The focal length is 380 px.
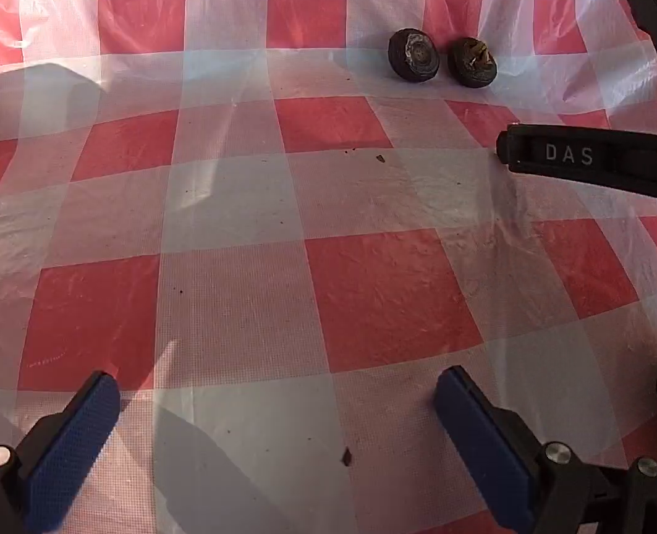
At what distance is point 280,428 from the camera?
106 millimetres

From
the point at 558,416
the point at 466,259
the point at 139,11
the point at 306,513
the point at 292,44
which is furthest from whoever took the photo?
the point at 292,44

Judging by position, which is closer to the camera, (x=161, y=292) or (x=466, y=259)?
(x=161, y=292)

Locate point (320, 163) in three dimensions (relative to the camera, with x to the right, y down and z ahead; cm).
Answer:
(-0.3, -4.9, 17.7)

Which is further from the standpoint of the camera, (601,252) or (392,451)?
(601,252)

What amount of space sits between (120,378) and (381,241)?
10.9 centimetres

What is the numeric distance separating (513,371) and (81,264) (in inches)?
6.78

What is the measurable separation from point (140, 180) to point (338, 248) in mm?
99

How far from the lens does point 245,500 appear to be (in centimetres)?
9.1

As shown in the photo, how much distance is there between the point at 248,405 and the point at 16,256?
12.7 cm

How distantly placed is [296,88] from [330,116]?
0.04 m

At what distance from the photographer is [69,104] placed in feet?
0.61

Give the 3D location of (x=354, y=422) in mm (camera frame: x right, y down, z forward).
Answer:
(9, 47, 109)

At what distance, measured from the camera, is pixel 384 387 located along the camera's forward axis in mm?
117

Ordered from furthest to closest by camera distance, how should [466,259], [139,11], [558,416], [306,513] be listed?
[139,11], [466,259], [558,416], [306,513]

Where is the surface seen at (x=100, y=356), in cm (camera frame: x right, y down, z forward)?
(-7.7, 3.1, 11.1)

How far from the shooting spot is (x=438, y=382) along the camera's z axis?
0.11 metres

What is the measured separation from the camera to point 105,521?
0.08 meters

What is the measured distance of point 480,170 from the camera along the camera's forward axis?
0.19 metres

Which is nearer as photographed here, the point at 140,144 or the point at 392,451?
the point at 392,451

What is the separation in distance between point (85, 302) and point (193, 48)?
17.6cm

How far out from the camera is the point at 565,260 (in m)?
0.16

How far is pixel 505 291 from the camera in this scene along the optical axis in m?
0.14
